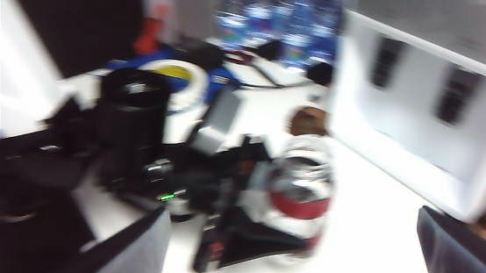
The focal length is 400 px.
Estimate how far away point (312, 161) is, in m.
0.371
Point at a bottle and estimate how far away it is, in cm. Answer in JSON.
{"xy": [231, 17], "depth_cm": 86.6}
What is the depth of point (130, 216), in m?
0.515
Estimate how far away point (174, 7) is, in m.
2.384
